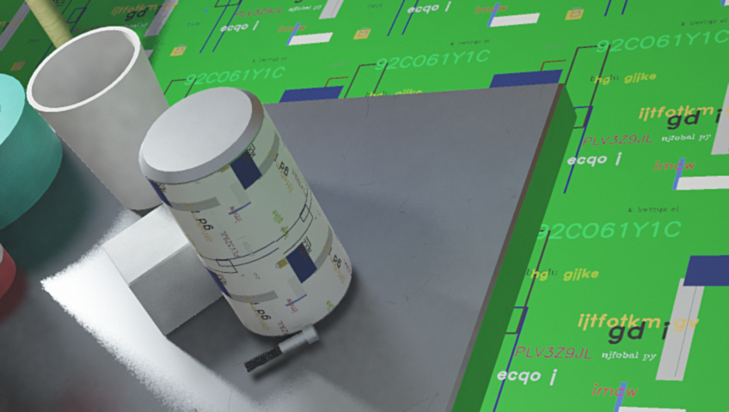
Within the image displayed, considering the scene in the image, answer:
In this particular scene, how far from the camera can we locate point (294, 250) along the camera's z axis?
29.22 inches

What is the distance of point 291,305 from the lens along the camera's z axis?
759 mm

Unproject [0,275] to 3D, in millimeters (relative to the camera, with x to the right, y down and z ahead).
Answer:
(-216, 42, 892)

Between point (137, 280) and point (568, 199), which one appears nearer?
point (137, 280)

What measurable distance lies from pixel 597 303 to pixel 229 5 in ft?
3.193

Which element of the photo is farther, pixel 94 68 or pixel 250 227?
pixel 94 68

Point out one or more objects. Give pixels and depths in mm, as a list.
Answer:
- block [162,269]: 792 mm
- can [247,210]: 717 mm

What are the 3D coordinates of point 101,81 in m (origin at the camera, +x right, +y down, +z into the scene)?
(-0.158, -0.075, 0.905)

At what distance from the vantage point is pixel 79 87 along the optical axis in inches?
35.44

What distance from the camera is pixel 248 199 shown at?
714 millimetres

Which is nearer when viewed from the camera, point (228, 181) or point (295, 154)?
point (228, 181)

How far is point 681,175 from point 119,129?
1.025 metres

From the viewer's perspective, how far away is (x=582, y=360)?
5.265 ft

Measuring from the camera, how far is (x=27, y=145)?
3.089 feet

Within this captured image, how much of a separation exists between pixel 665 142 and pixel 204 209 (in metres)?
1.167

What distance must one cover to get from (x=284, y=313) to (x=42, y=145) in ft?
0.889

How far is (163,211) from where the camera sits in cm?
82.0

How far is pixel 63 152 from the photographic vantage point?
98.1 cm
